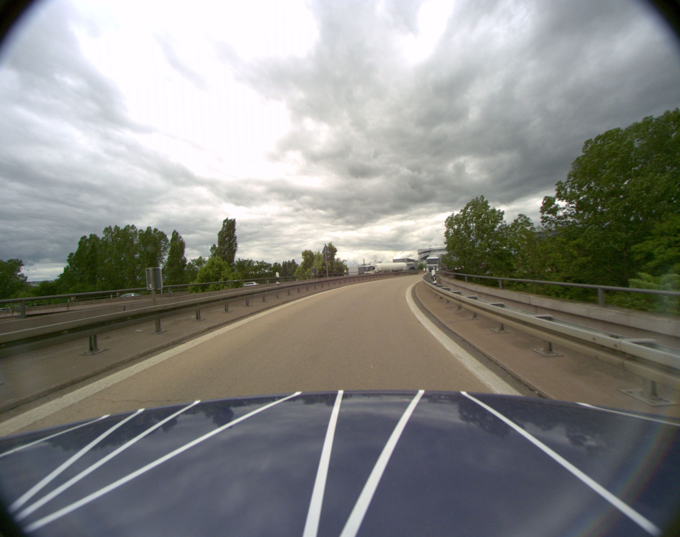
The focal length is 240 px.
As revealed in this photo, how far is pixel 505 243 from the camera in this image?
3271cm

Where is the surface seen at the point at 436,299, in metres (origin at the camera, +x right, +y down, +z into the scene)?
(4.24, 1.25, 10.58)

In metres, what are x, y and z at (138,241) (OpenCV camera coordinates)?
(-56.17, -8.37, 66.25)

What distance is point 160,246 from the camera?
59786 millimetres

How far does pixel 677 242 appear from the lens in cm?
1962

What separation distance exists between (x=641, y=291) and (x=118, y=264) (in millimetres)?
92567

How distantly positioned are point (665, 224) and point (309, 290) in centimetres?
3130

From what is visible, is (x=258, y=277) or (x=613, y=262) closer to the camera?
(x=613, y=262)

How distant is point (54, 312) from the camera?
140ft

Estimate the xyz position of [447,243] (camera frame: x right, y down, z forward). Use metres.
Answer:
(17.03, -4.38, 38.14)

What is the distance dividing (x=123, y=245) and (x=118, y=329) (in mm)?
80073

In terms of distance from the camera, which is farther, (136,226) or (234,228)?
(136,226)

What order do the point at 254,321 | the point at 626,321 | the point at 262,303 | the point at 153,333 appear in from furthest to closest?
1. the point at 626,321
2. the point at 262,303
3. the point at 254,321
4. the point at 153,333

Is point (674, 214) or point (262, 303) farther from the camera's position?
point (674, 214)

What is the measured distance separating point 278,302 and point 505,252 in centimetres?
3352

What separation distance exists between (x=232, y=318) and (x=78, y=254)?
9570 cm

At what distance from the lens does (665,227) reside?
808 inches

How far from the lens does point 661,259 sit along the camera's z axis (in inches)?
785

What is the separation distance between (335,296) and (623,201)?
33.7 m

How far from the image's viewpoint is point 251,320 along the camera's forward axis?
778cm

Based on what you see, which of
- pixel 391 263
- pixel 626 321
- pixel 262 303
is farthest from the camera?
pixel 391 263

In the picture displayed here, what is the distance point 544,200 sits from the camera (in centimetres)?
3402

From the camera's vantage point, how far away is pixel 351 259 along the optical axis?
34.0 metres
